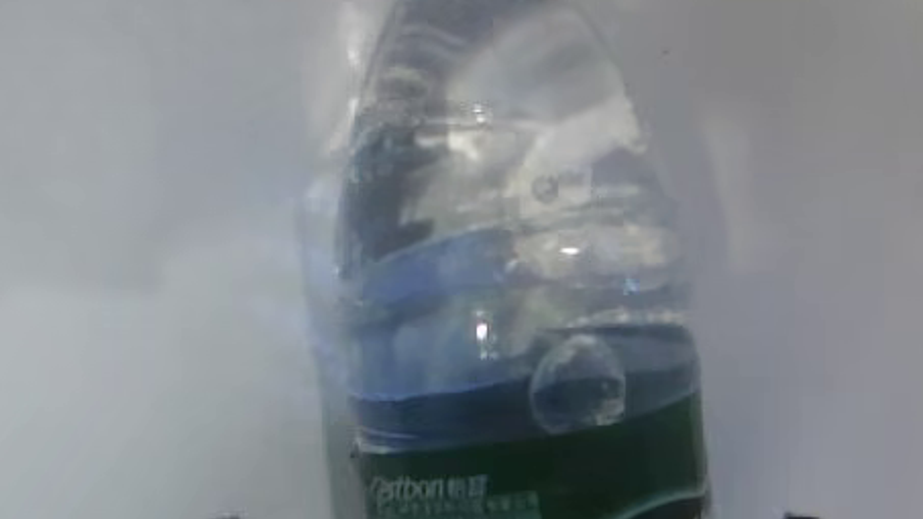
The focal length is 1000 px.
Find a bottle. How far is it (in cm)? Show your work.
Position in the image: (522, 351)
Endpoints: (348, 381), (693, 343)
Apparent size = sqrt((693 - 348)^2 + (381 - 343)^2) = 347 px
Physical size ≈ 5.6 cm
Distance from the camera = focal length * physical size / apparent size = 1000 * 5.6 / 347 = 16.1 cm
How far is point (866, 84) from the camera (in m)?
0.213
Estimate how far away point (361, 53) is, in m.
0.187
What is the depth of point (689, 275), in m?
0.207
